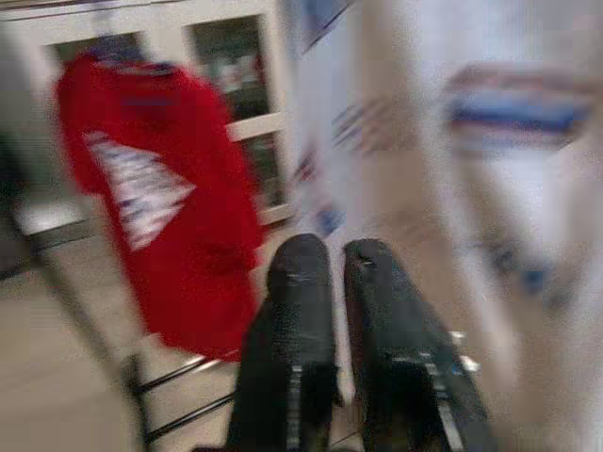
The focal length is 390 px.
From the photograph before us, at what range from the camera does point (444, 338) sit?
0.213 ft

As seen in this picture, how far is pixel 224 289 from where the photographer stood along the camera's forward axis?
781mm

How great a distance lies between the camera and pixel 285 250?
3.35 inches

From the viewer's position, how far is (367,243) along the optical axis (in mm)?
88

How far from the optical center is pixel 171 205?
684mm

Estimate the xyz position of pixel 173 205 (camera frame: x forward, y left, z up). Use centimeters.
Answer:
(68.1, 23.3, 4.0)

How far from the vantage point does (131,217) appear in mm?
726

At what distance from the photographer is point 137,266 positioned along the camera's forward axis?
0.794 m

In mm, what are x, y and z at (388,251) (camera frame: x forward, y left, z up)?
(84, -19, -5)

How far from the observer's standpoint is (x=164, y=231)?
72.3 cm

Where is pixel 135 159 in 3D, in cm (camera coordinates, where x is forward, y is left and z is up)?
(65.3, 29.1, 11.8)

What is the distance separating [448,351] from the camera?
6.4cm
